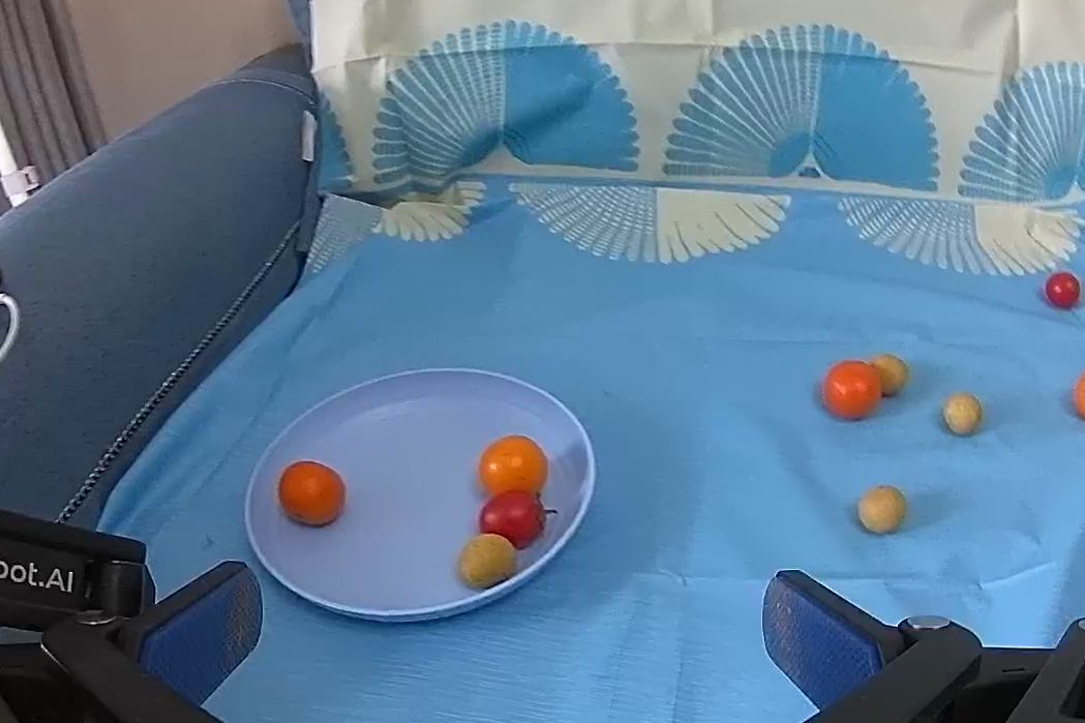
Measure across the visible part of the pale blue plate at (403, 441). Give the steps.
True size ≈ 19.1 cm
Opposite edges: (246, 494), (591, 494)
Size in the image = 591 - 246 = 345 px
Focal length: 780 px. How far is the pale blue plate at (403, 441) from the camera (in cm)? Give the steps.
Depth = focal length · true size / size in the image = 780 · 19.1 / 345 = 43.2 cm
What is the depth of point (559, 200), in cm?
68.8
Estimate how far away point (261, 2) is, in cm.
86.1
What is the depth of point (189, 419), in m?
0.49
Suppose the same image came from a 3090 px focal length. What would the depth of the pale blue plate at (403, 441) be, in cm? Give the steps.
Depth = focal length · true size / size in the image = 3090 · 19.1 / 345 = 171.1 cm
